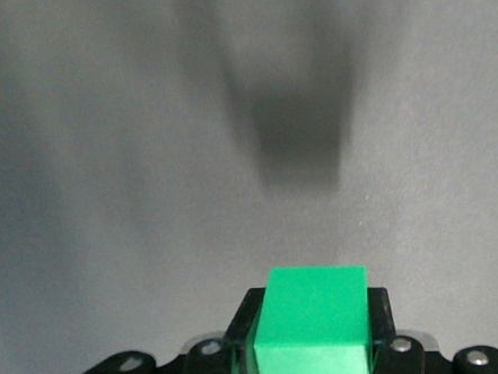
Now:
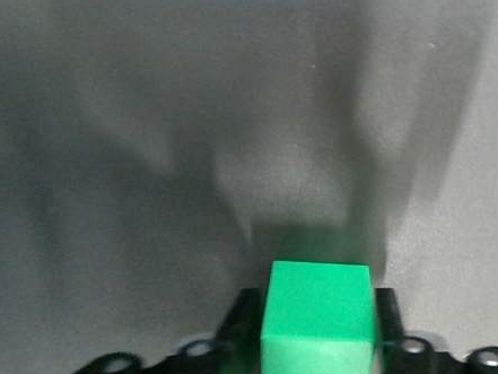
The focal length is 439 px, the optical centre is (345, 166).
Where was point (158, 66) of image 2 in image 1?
[210, 242]
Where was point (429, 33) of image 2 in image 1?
[357, 220]
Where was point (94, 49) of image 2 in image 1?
[175, 237]
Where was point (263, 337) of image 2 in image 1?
moved
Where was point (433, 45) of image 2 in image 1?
[361, 225]
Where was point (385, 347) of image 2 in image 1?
on the gripper
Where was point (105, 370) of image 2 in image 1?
on the gripper
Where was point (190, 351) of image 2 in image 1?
on the gripper
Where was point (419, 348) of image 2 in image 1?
on the gripper
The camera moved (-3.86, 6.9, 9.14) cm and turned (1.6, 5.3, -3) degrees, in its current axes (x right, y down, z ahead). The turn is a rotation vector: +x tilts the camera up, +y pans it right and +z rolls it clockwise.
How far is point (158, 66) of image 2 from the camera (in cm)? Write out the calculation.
Same point in image 1: (210, 242)
Lens distortion: small
Corrected for the turn = (210, 242) rotated by (-1.6, -5.3, 3) degrees = (159, 249)
Disparity in y = 249 - 66 = 183 px
Pixels from centre = 249 - 166 = 83 px
Depth = (focal length * move down - pixels from centre * move ahead) / disparity = (439 * 6.9 - 83 * 9.14) / 183 = (3029.1 - 758.62) / 183 = 2270.48 / 183 = 12.4 cm
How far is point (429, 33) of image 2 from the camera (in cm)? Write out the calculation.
Same point in image 1: (357, 220)
Lens distortion: small
Corrected for the turn = (357, 220) rotated by (-1.6, -5.3, 3) degrees = (313, 232)
Disparity in y = 232 - 33 = 199 px
Pixels from centre = 232 - 166 = 66 px
Depth = (focal length * move down - pixels from centre * move ahead) / disparity = (439 * 6.9 - 66 * 9.14) / 199 = (3029.1 - 603.24) / 199 = 2425.86 / 199 = 12.2 cm
